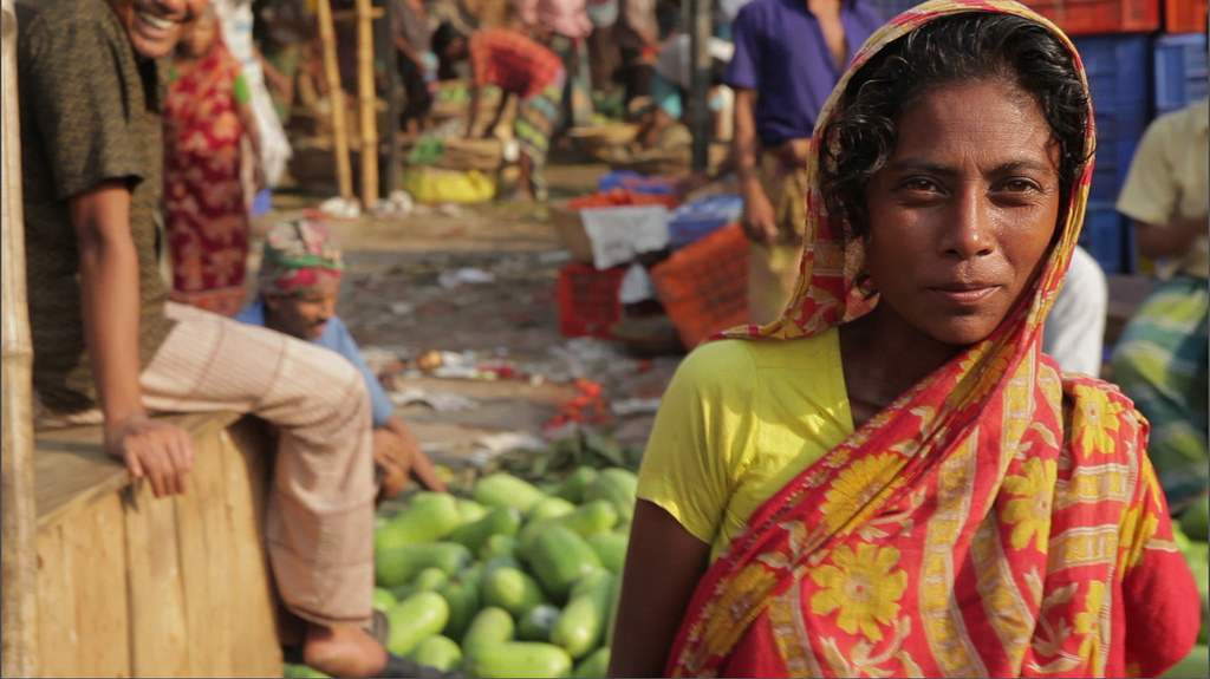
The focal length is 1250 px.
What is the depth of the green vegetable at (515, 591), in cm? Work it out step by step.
Opposite edges: (480, 595), (543, 595)
True span ~ 17.2 cm
Apparent span = 543 - 480 = 63 px
Distance from the camera = focal length * true span / apparent span = 1250 * 17.2 / 63 = 341.3 cm
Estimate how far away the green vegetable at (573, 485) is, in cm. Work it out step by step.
Opposite edges: (588, 466), (570, 502)
True span ~ 13.6 cm
Apparent span = sqrt((588 - 570)**2 + (502 - 466)**2) = 40 px
Distance from the camera = focal length * true span / apparent span = 1250 * 13.6 / 40 = 425.0 cm
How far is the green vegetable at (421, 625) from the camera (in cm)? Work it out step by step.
Opposite edges: (387, 643), (448, 605)
True span ~ 19.3 cm
Apparent span = sqrt((448 - 387)**2 + (643 - 605)**2) = 72 px
Distance from the camera = focal length * true span / apparent span = 1250 * 19.3 / 72 = 335.1 cm
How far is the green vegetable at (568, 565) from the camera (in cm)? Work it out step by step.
Opposite edges: (534, 531), (576, 582)
True span ~ 18.3 cm
Apparent span = sqrt((576 - 534)**2 + (582 - 531)**2) = 66 px
Distance from the camera = focal length * true span / apparent span = 1250 * 18.3 / 66 = 346.6 cm
